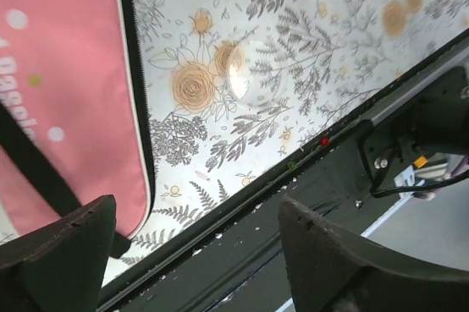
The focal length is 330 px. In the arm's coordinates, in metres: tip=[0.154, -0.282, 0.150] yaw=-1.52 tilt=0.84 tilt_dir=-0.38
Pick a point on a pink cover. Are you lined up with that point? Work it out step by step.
Pink cover: pixel (31, 21)
Where the gripper would land, going straight down: (132, 170)
Offset right in the image ≈ -0.066 m
Offset up in the image ≈ 0.101 m
Image right, in the arm's axes = (cos(yaw), sin(yaw)) = (cos(-1.52), sin(-1.52)) = (0.051, -0.999)
Image up, in the arm's axes = (-sin(yaw), cos(yaw)) = (0.999, 0.051)
Move = offset right × image right + offset up × image up = -0.066 × (0.051, -0.999) + 0.101 × (0.999, 0.051) = (0.098, 0.071) m
Goal = tip + move = (0.154, -0.282) + (0.098, 0.071) = (0.252, -0.211) m
Distance to move = √(0.098² + 0.071²) = 0.121 m
Lined up (within 0.02 m)? 0.121 ≥ 0.02, so no
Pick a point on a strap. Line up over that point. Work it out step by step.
Strap: pixel (27, 158)
Where the gripper would land, going straight down: (132, 170)
Offset right in the image ≈ -0.072 m
Offset up in the image ≈ 0.012 m
Image right, in the arm's axes = (cos(yaw), sin(yaw)) = (cos(-1.52), sin(-1.52)) = (0.051, -0.999)
Image up, in the arm's axes = (-sin(yaw), cos(yaw)) = (0.999, 0.051)
Move = offset right × image right + offset up × image up = -0.072 × (0.051, -0.999) + 0.012 × (0.999, 0.051) = (0.008, 0.073) m
Goal = tip + move = (0.154, -0.282) + (0.008, 0.073) = (0.162, -0.209) m
Distance to move = √(0.008² + 0.073²) = 0.073 m
Lined up before moving (within 0.02 m)? 0.073 ≥ 0.02, so no
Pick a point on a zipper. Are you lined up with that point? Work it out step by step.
Zipper: pixel (136, 82)
Where the gripper would land, going straight down: (132, 170)
Offset right in the image ≈ 0.005 m
Offset up in the image ≈ 0.067 m
Image right, in the arm's axes = (cos(yaw), sin(yaw)) = (cos(-1.52), sin(-1.52)) = (0.051, -0.999)
Image up, in the arm's axes = (-sin(yaw), cos(yaw)) = (0.999, 0.051)
Move = offset right × image right + offset up × image up = 0.005 × (0.051, -0.999) + 0.067 × (0.999, 0.051) = (0.067, -0.002) m
Goal = tip + move = (0.154, -0.282) + (0.067, -0.002) = (0.221, -0.284) m
Distance to move = √(0.067² + (-0.002)²) = 0.067 m
Lined up (within 0.02 m)? 0.067 ≥ 0.02, so no
